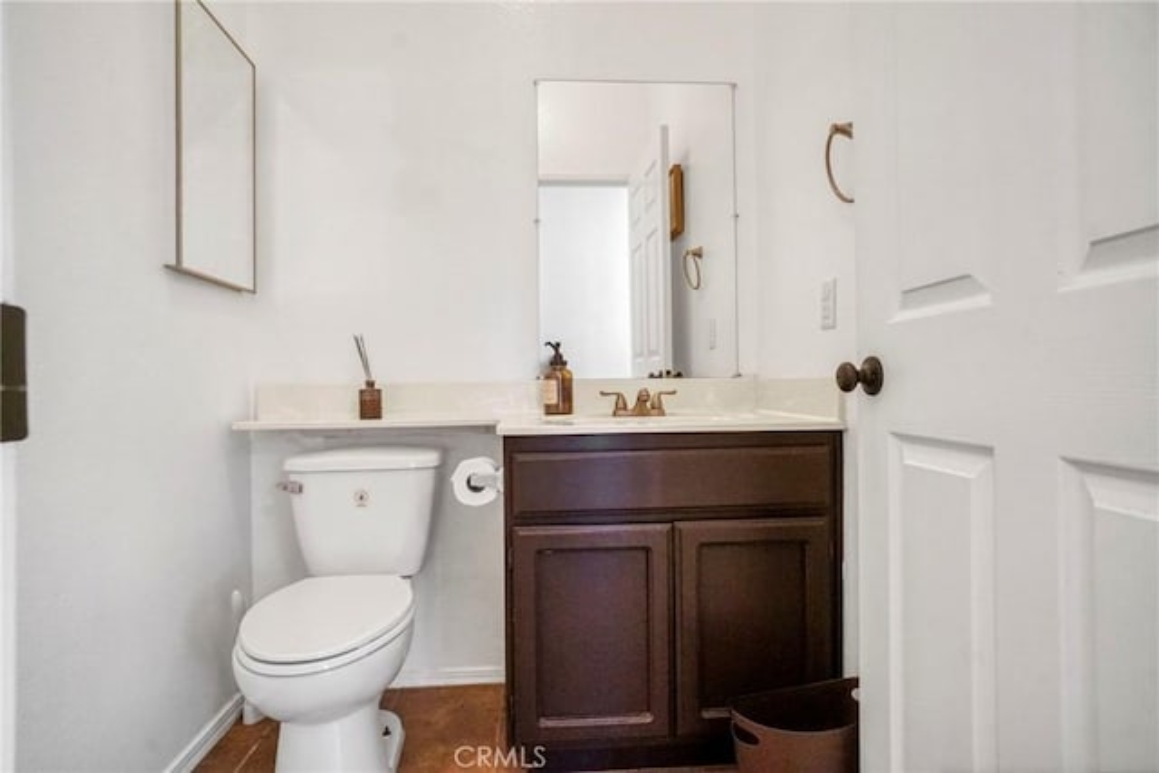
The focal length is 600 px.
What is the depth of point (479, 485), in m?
1.554
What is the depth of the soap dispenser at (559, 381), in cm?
172.7
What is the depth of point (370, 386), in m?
1.735
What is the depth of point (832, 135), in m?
1.340
